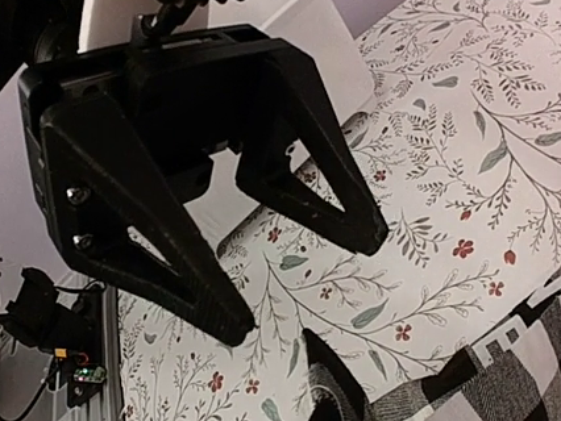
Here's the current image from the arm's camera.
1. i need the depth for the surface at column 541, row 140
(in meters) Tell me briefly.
That's 0.335 m.
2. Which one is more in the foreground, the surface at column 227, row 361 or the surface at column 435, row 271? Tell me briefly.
The surface at column 435, row 271.
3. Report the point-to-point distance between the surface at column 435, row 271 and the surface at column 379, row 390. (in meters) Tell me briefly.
Straight line: 0.099 m.
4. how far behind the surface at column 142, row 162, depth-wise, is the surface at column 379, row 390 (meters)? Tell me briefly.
by 0.183 m
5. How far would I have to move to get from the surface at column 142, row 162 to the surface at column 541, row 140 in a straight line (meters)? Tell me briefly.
Straight line: 0.342 m.
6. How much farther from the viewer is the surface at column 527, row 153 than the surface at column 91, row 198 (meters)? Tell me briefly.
About 0.207 m.
